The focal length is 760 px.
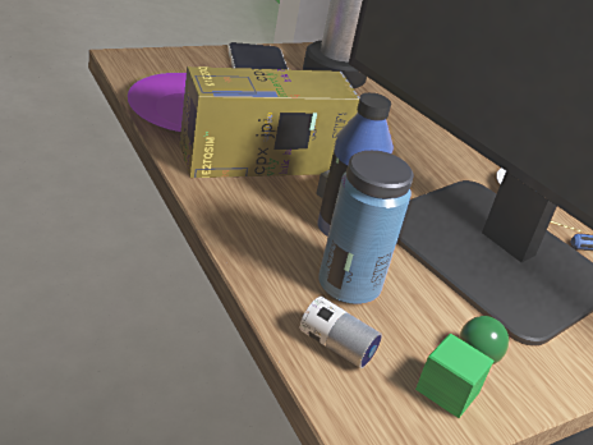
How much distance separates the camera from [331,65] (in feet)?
3.305

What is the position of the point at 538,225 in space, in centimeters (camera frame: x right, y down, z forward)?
(24.0, 0.3, 73.7)

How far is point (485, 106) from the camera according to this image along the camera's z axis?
734mm

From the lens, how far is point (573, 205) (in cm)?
68.5

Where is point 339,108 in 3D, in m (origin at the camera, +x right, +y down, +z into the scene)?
(0.046, -0.121, 0.802)

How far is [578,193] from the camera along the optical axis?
2.221ft

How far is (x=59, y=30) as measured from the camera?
8.548 ft

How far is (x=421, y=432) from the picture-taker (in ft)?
1.916

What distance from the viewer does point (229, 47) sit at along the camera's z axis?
105.5 cm

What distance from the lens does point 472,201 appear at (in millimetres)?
842
